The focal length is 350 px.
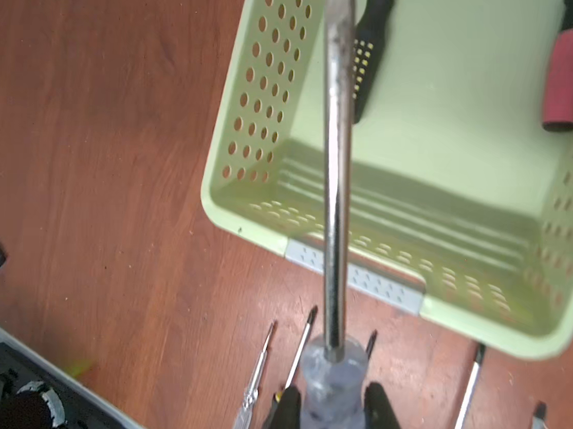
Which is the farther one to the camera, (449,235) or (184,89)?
(184,89)

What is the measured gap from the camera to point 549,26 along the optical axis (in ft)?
0.649

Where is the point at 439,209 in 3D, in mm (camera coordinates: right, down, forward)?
(110, -4, 234)

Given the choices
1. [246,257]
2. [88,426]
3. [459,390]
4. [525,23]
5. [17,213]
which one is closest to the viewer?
[525,23]

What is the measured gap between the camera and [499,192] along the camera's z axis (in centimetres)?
21.5

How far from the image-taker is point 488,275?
0.218 meters

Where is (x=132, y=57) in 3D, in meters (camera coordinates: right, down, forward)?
(-0.141, -0.139, 0.354)

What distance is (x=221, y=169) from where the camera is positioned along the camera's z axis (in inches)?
9.11

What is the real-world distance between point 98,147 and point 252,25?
0.771 ft

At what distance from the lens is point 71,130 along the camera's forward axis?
393mm

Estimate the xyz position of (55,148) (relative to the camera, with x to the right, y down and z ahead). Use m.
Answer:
(-0.235, -0.064, 0.404)

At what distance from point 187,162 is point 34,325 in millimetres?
262

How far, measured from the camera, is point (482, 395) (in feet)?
0.749

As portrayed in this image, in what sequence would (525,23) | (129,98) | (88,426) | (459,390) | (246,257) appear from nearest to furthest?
(525,23)
(459,390)
(246,257)
(129,98)
(88,426)

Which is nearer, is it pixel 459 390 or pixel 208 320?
pixel 459 390

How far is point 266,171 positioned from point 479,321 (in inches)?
7.07

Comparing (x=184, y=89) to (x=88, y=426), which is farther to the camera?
(x=88, y=426)

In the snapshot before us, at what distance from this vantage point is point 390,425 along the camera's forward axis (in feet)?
0.244

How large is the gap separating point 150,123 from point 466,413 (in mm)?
350

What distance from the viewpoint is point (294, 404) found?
0.086m

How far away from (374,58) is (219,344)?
0.260m

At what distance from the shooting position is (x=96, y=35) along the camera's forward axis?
373mm

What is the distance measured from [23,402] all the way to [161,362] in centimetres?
15.1
